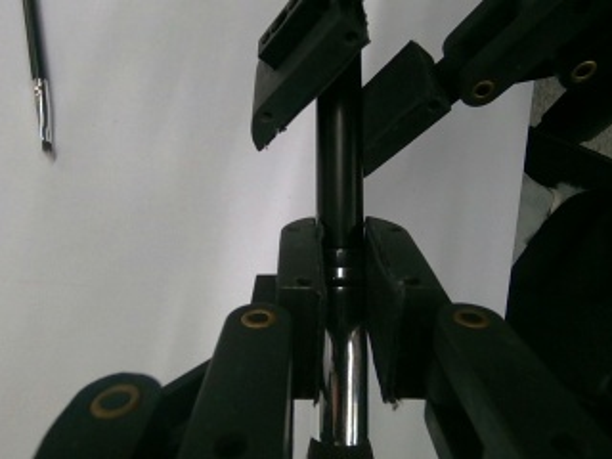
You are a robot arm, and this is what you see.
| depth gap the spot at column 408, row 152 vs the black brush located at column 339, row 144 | 11.5 centimetres |
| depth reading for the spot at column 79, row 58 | 19.1 centimetres |
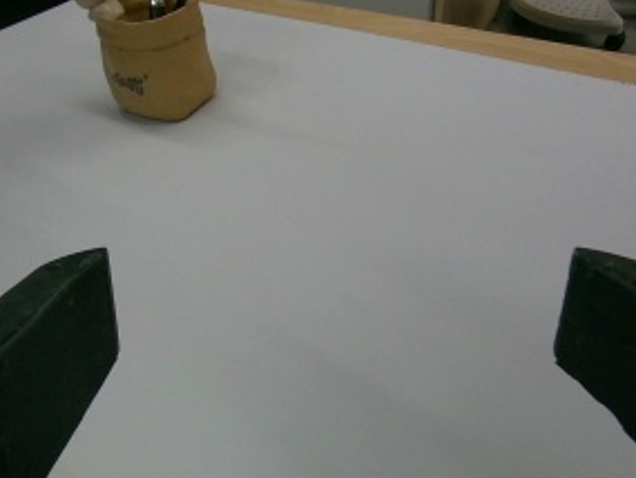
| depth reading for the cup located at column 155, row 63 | 33.1 centimetres |
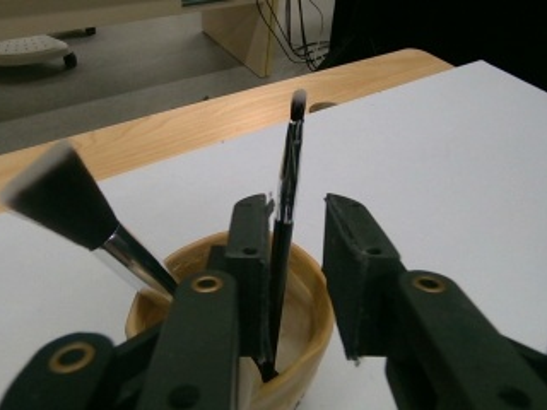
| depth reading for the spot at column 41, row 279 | 21.7 centimetres |
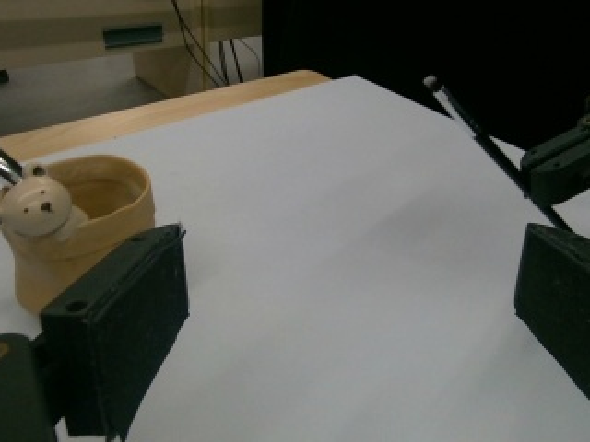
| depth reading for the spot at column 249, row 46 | 196.9 centimetres |
